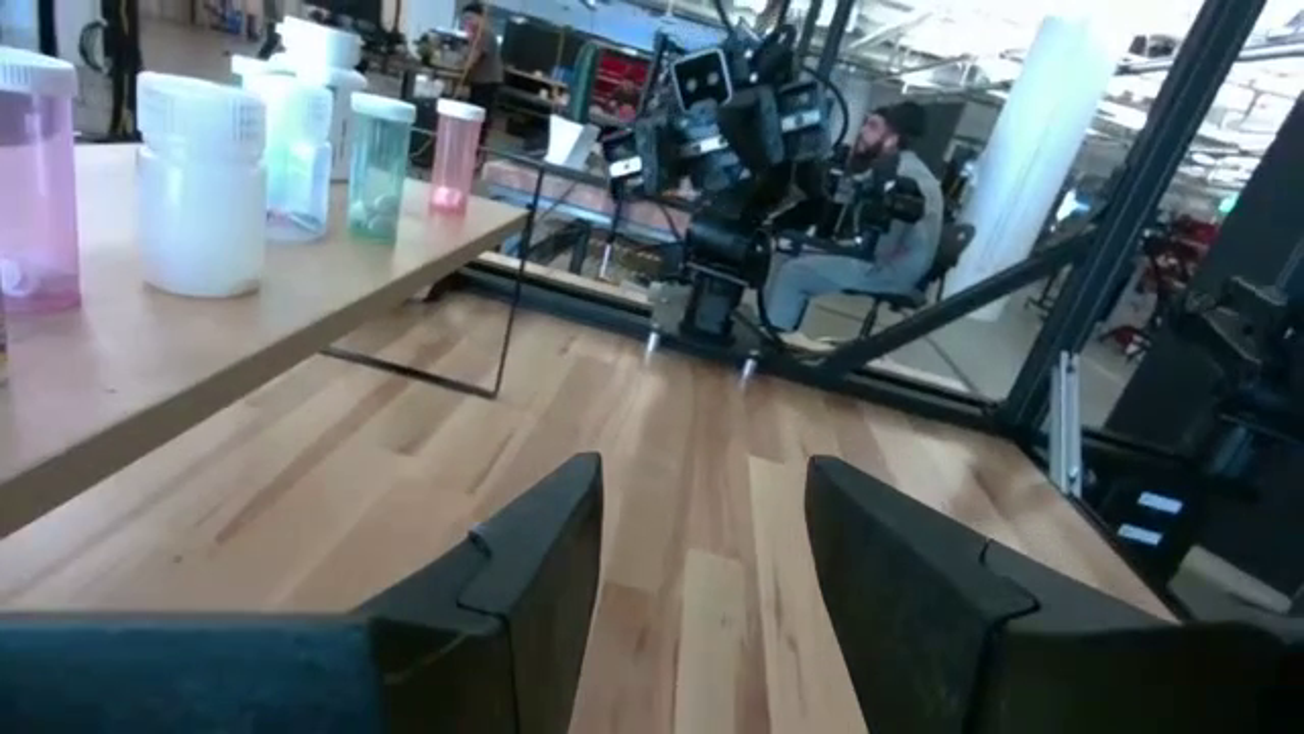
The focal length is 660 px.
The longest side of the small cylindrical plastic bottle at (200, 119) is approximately 63 mm.
